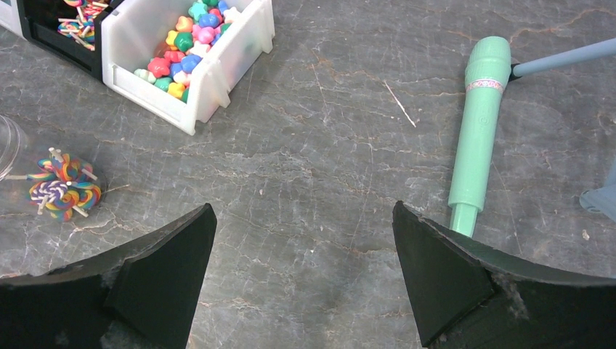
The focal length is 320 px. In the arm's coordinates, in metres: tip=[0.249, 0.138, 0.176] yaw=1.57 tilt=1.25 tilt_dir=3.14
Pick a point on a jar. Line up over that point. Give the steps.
Jar: pixel (50, 182)
Spot straight below the gripper: (304, 254)
Offset right in the picture ≈ -0.223 m
Offset up in the picture ≈ 0.056 m
Picture right, in the arm's axes = (cos(yaw), sin(yaw)) = (cos(1.57), sin(1.57)) = (0.001, 1.000)
Picture up, in the arm's axes = (-sin(yaw), cos(yaw)) = (-1.000, 0.001)
Move = offset right · picture right + offset up · picture up = -0.223 · (0.001, 1.000) + 0.056 · (-1.000, 0.001) = (-0.056, -0.223) m
Target = tip + move = (0.249, 0.138) + (-0.056, -0.223) = (0.193, -0.085) m
Length of the move = √((-0.056)² + (-0.223)²) = 0.230 m
Already lined up (within 0.02 m)? 0.230 ≥ 0.02, so no
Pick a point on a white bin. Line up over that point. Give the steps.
White bin: pixel (135, 27)
Spot straight below the gripper: (304, 254)
Offset right in the picture ≈ -0.176 m
Offset up in the picture ≈ 0.225 m
Picture right, in the arm's axes = (cos(yaw), sin(yaw)) = (cos(1.57), sin(1.57)) = (0.001, 1.000)
Picture up, in the arm's axes = (-sin(yaw), cos(yaw)) = (-1.000, 0.001)
Move = offset right · picture right + offset up · picture up = -0.176 · (0.001, 1.000) + 0.225 · (-1.000, 0.001) = (-0.225, -0.176) m
Target = tip + move = (0.249, 0.138) + (-0.225, -0.176) = (0.024, -0.038) m
Length of the move = √((-0.225)² + (-0.176)²) = 0.286 m
Already lined up (within 0.02 m)? 0.286 ≥ 0.02, so no
